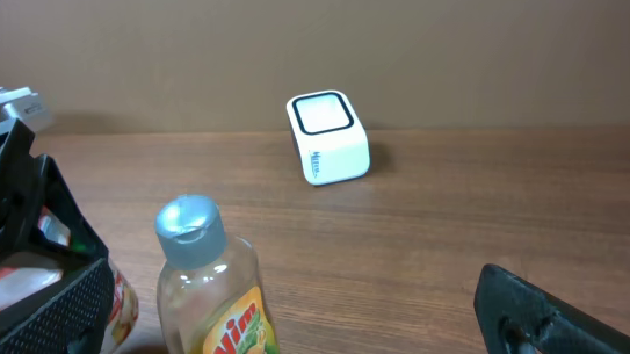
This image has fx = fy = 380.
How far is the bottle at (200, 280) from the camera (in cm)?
19.4
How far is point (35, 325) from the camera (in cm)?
6.7
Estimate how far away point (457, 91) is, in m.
0.570
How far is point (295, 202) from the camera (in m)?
0.470
